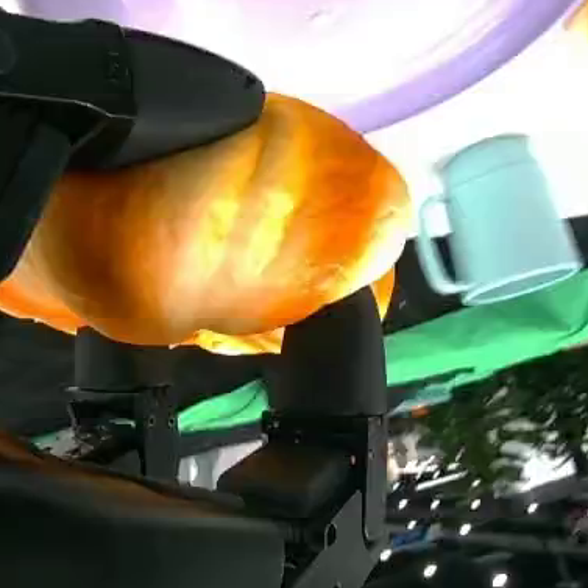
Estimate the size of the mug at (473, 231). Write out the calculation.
Real span ≈ 9.6 cm
Edges: (418, 258), (551, 196)
Span in the image = √((551 - 418)² + (258 - 196)²) = 147 px
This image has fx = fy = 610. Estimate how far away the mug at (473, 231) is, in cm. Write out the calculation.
Distance = focal length · real span / span in the image = 610 · 9.6 / 147 = 39.8 cm
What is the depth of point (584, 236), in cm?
86.0
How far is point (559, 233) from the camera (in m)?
0.409
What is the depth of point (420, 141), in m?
0.380
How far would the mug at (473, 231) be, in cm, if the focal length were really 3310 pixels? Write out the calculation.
Distance = focal length · real span / span in the image = 3310 · 9.6 / 147 = 216.2 cm
